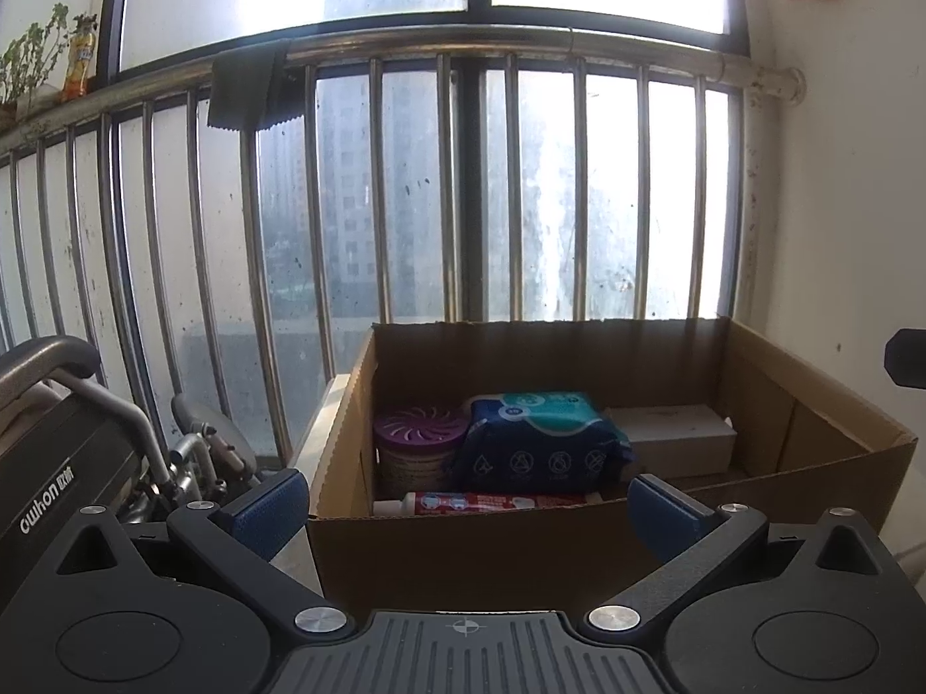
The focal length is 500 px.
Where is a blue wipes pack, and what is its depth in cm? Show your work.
Location: (527, 442)
Edge pixels: (462, 444), (628, 441)
Span in the image = √((628 − 462)² + (444 − 441)²) = 166 px
Real span ≈ 12.0 cm
Depth = focal length × real span ÷ span in the image = 500 × 12.0 ÷ 166 = 36.1 cm
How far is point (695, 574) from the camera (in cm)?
7.2
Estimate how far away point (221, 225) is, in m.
0.873
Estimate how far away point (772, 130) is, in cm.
85.0
